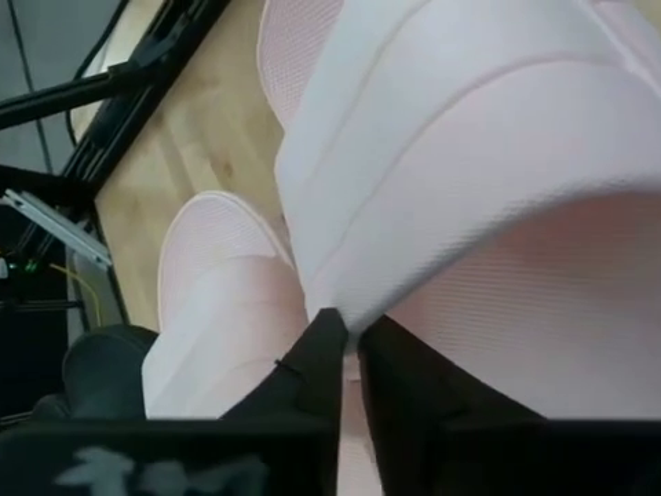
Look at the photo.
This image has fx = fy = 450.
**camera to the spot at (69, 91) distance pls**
About 0.492 m

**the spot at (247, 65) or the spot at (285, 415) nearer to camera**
The spot at (285, 415)

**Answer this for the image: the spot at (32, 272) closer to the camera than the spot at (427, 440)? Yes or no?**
No

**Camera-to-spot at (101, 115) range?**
About 0.581 m

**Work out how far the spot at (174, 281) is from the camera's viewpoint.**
About 0.211 m

